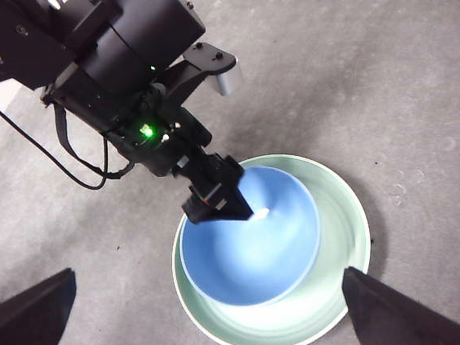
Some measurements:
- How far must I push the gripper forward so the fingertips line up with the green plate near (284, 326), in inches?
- 6.4 in.
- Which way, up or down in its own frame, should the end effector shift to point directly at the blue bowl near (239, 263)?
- Down.
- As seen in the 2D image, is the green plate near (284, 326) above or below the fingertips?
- Below.
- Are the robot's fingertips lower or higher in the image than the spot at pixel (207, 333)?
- Higher.
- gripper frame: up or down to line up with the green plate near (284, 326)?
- Down.
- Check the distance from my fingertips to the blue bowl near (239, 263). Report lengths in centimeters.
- 25.3 cm.
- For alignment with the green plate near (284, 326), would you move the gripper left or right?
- Right.
